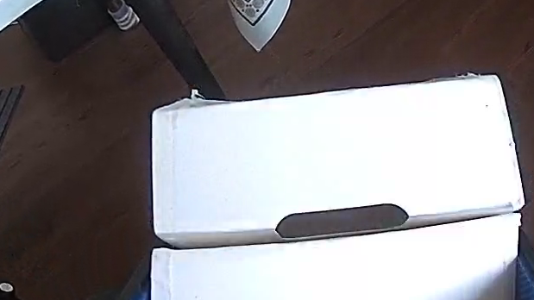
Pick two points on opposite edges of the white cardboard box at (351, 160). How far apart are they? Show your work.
Physical size ≈ 7.4 cm
Opposite edges: (152, 177), (514, 147)
Size in pixels = √((514 − 152)² + (177 − 147)²) = 363 px
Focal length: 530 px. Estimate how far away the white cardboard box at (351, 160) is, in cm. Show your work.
Distance = focal length × physical size ÷ size in pixels = 530 × 7.4 ÷ 363 = 10.8 cm
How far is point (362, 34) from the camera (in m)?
1.01
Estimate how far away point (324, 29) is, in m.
1.03
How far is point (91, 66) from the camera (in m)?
1.05
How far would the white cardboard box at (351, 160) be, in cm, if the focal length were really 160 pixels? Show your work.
Distance = focal length × physical size ÷ size in pixels = 160 × 7.4 ÷ 363 = 3.3 cm
